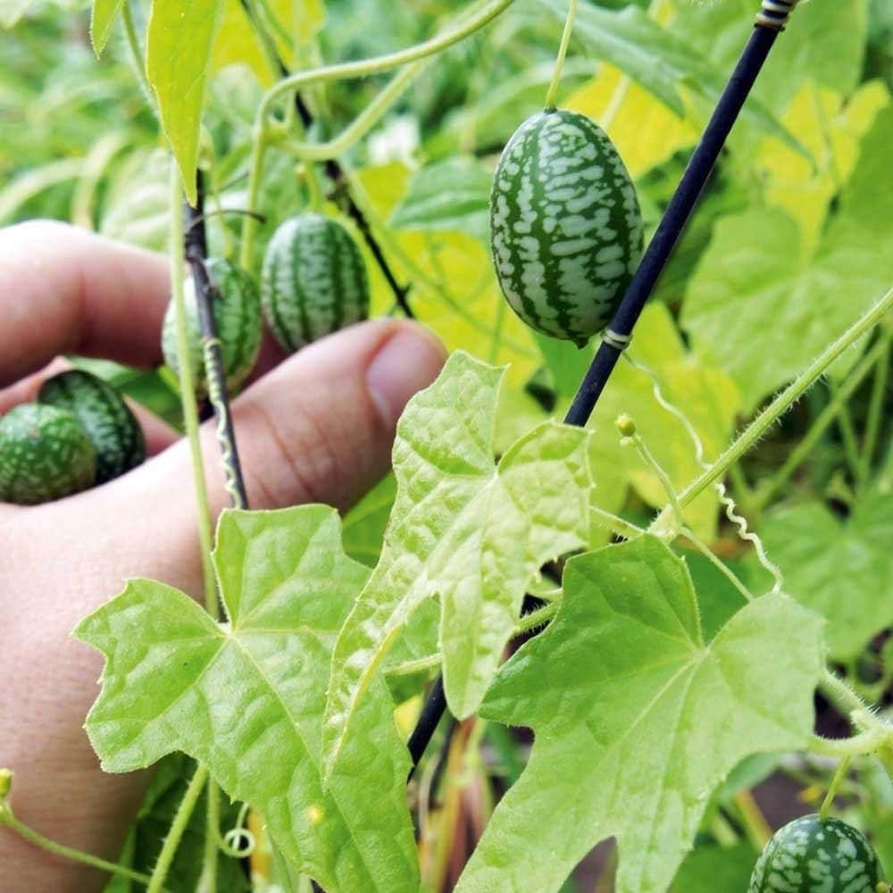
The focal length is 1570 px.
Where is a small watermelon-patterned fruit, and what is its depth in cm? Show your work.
Location: (563, 225)
Endpoints: (554, 109), (571, 339)
Span in pixels = √((571 - 554)² + (339 - 109)²) = 231 px
Real span ≈ 3.1 cm
Depth = focal length · real span / span in pixels = 1570 · 3.1 / 231 = 21.1 cm
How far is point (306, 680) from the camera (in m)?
0.227
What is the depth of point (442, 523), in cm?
20.1
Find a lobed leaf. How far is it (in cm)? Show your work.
Location: (459, 538)
Endpoints: (330, 770), (502, 373)
Span in pixels = √((502 - 330)² + (770 - 373)²) = 433 px
Real span ≈ 5.3 cm
Depth = focal length · real span / span in pixels = 1570 · 5.3 / 433 = 19.2 cm
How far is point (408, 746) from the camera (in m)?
0.221
